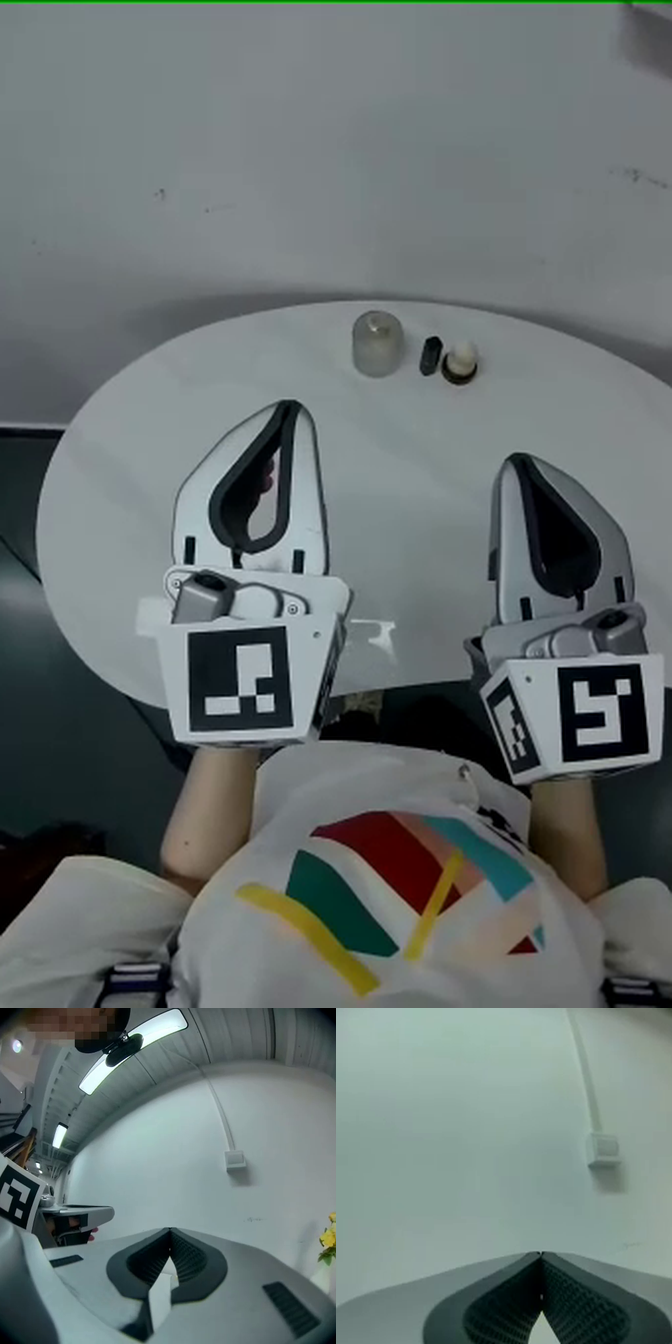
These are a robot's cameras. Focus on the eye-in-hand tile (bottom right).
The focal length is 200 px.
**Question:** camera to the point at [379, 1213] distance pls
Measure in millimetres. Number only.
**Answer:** 448

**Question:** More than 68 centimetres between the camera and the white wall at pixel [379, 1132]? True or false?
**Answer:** false

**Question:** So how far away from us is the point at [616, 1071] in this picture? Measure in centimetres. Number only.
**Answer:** 61.4

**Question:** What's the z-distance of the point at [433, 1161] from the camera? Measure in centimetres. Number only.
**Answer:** 48.4

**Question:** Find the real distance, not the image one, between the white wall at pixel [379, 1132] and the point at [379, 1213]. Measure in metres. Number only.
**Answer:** 0.200

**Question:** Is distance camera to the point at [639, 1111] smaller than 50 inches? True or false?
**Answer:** true

